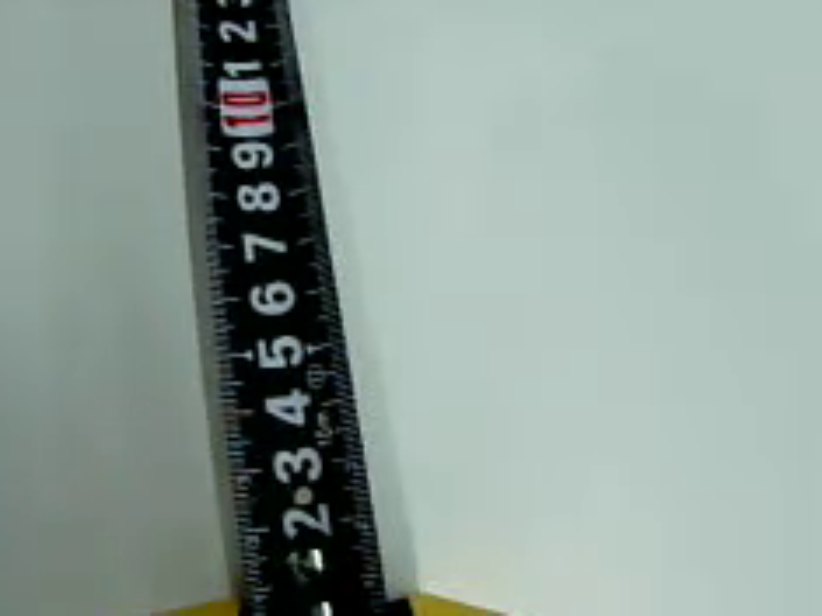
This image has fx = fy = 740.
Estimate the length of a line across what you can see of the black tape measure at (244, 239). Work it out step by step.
Physical size: about 2.2 cm
Edges: (200, 246), (324, 228)
Apparent size = sqrt((324 - 200)^2 + (246 - 228)^2) = 125 px
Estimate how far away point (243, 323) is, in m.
0.122
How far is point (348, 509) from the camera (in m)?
0.111
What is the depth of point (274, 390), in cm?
11.8
